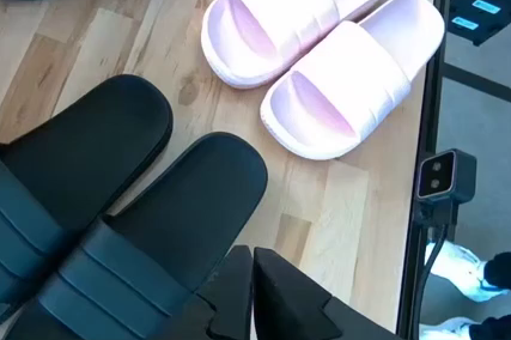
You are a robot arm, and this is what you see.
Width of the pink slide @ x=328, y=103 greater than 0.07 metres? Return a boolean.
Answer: True
